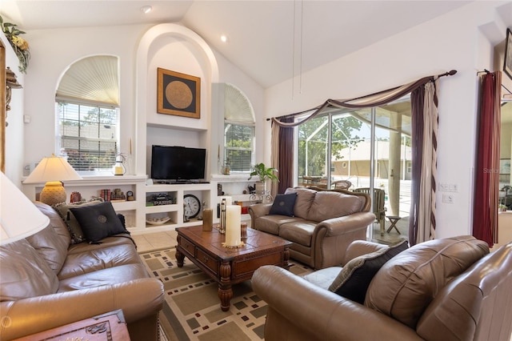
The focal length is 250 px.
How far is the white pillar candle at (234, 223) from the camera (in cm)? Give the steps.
Edge pixels: (232, 204), (232, 247)
True size ≈ 39.8 cm
Size in pixels = 247 - 204 = 43 px
Depth = focal length × true size / size in pixels = 250 × 39.8 / 43 = 231.4 cm
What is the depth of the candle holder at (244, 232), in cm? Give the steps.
Edge pixels: (244, 222), (244, 241)
True size ≈ 20.4 cm
Size in pixels = 241 - 222 = 19 px
Depth = focal length × true size / size in pixels = 250 × 20.4 / 19 = 268.4 cm
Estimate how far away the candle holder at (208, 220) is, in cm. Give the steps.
Edge pixels: (207, 208), (207, 231)
True size ≈ 26.4 cm
Size in pixels = 231 - 208 = 23 px
Depth = focal length × true size / size in pixels = 250 × 26.4 / 23 = 287.0 cm
